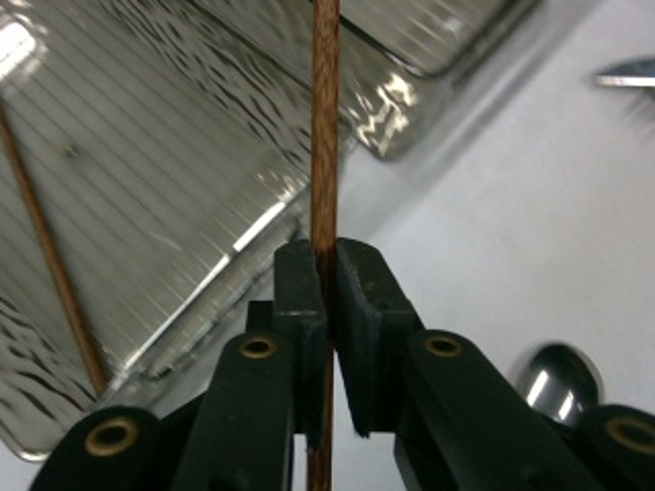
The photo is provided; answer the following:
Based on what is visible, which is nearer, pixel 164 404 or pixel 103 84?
pixel 164 404

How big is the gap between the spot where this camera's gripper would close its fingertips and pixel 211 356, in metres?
0.120

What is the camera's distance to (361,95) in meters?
0.202

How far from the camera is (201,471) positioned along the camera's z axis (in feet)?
0.154

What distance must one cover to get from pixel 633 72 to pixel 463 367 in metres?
0.268

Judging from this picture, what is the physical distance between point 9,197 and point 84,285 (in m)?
0.068

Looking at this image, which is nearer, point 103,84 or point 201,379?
point 201,379

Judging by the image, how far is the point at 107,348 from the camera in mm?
205

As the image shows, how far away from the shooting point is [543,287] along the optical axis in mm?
229

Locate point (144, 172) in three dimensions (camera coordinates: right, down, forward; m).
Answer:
(-0.098, -0.039, 0.230)

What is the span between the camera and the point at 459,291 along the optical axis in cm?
22.6

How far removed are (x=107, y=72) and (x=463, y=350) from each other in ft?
0.845

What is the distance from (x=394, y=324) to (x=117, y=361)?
17.7 cm

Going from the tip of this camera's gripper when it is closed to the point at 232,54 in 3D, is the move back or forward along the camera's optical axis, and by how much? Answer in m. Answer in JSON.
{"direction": "forward", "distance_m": 0.069}

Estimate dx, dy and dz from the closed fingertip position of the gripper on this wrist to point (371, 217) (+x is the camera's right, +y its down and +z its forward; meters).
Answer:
(0.023, -0.022, 0.120)

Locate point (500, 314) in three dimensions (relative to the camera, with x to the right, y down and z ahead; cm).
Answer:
(8.3, 3.3, 22.4)

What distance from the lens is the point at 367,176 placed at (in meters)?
0.240

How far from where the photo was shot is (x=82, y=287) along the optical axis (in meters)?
0.212

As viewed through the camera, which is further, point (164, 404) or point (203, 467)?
point (164, 404)

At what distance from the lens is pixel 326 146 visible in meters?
0.085

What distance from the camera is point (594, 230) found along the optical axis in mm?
238

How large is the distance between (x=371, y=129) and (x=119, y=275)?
0.146 metres

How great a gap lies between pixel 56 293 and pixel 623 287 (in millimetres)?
281

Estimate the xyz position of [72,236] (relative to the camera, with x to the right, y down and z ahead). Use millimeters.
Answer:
(-132, -5, 219)

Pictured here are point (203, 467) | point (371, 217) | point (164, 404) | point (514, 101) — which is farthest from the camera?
point (514, 101)

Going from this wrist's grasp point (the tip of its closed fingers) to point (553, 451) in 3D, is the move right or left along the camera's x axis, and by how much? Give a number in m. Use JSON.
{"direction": "right", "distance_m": 0.026}

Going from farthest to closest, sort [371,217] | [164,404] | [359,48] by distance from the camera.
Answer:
[371,217] → [164,404] → [359,48]
